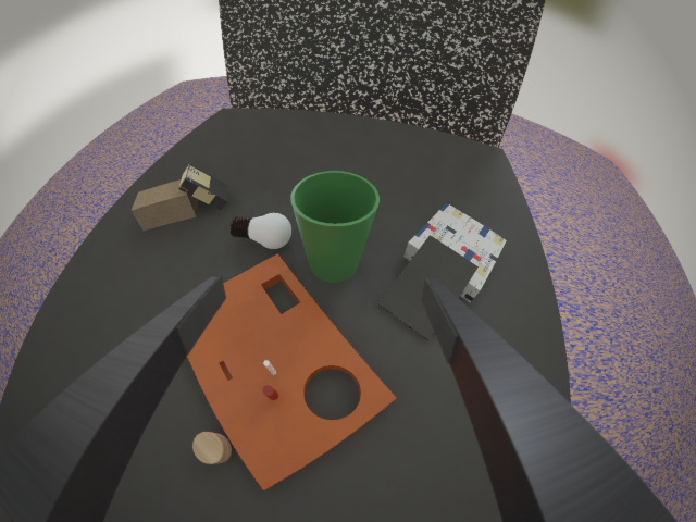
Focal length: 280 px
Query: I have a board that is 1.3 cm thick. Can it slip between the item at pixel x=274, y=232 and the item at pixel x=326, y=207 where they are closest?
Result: yes
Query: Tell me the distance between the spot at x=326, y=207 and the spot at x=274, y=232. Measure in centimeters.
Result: ~6.5 cm
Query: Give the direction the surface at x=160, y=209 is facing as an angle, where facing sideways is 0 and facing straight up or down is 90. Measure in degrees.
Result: ~0 degrees
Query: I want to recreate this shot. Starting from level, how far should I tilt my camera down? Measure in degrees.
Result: ~52 degrees
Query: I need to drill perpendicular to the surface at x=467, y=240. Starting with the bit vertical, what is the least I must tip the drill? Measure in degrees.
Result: ~0 degrees
